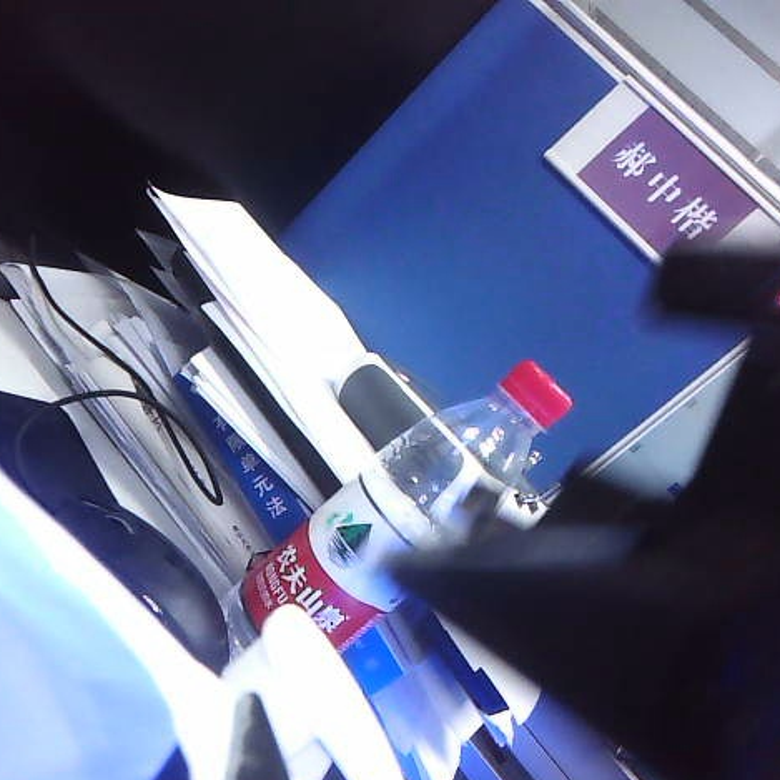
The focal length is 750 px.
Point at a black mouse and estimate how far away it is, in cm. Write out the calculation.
Position in the image: (148, 564)
Edges: (84, 500), (227, 644)
Size in pixels = sqrt((227 - 84)^2 + (644 - 500)^2) = 203 px
Actual size ≈ 9.9 cm
Depth = focal length * actual size / size in pixels = 750 * 9.9 / 203 = 36.6 cm
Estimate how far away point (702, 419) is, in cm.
61.1
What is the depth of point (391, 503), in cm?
36.8
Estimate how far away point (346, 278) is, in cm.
69.0
